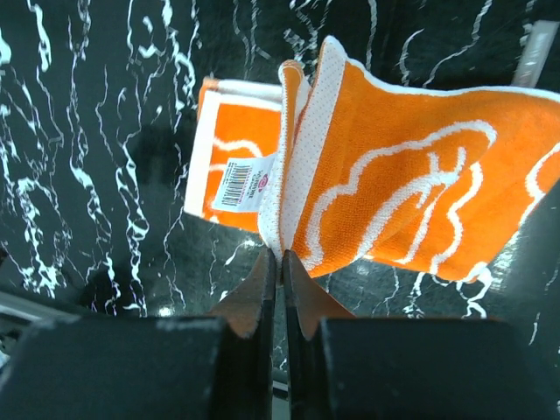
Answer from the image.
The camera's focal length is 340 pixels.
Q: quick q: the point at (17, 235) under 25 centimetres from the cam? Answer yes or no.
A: no
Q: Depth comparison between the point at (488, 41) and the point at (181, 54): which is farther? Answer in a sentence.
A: That's the point at (181, 54).
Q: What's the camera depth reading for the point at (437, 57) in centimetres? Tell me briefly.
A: Somewhere near 23.9 centimetres.
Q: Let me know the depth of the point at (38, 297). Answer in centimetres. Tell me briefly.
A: 44.1 centimetres.
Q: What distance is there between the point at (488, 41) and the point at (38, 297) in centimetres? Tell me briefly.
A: Approximately 55.3 centimetres.
